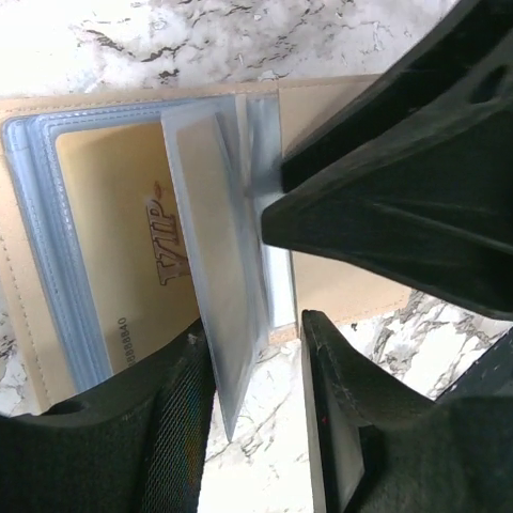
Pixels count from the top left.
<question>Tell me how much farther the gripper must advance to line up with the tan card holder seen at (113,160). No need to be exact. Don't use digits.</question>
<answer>twenty-six millimetres</answer>
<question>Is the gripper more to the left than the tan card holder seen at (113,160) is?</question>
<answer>no</answer>
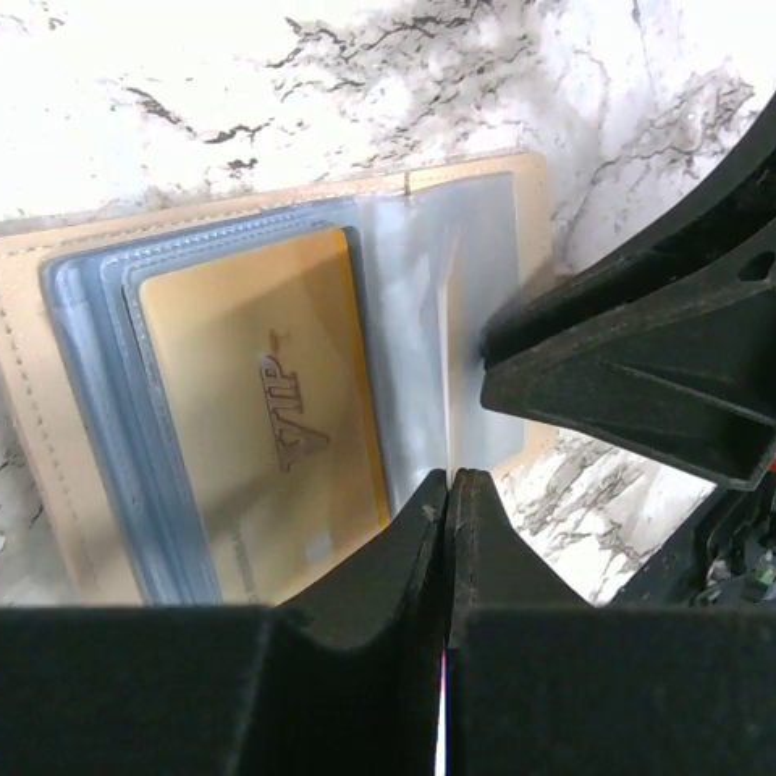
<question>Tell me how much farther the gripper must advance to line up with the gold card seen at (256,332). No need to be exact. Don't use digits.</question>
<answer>twenty-eight millimetres</answer>
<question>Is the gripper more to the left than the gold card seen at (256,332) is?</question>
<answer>no</answer>
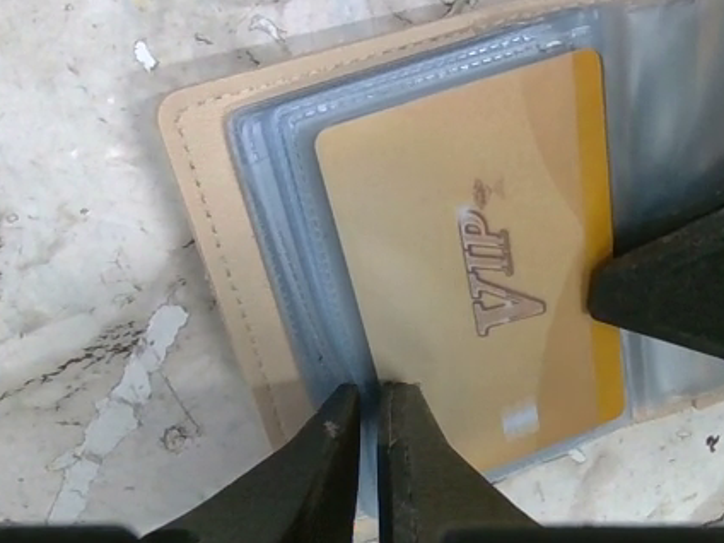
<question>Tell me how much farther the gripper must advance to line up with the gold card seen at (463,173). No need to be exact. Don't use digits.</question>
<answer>twenty-six millimetres</answer>
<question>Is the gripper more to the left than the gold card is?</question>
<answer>yes</answer>
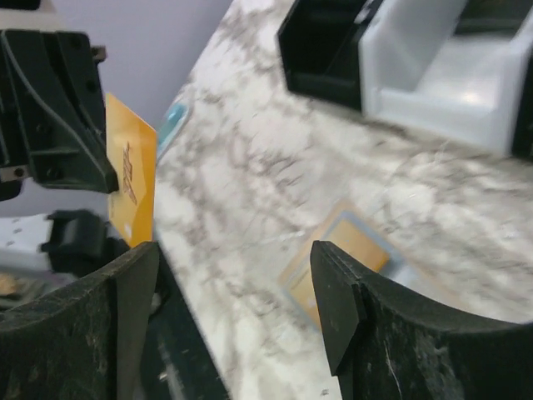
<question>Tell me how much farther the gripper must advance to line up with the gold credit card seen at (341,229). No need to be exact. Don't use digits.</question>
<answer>one hundred three millimetres</answer>
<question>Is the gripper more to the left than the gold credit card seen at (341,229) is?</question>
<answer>yes</answer>
